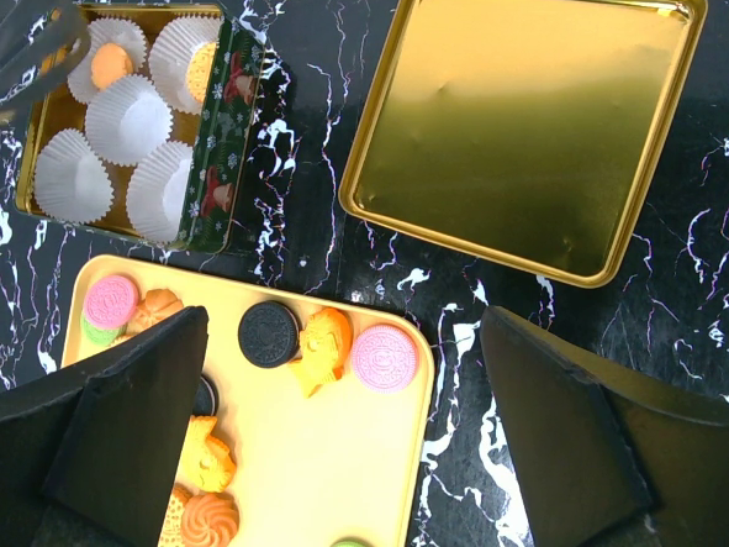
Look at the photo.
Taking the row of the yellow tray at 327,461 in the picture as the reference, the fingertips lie above it.
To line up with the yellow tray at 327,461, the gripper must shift left.
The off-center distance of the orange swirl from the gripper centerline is 3.7 inches to the left.
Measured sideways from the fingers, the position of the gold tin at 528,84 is 4.5 inches to the right.
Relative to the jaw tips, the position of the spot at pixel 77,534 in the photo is lower.
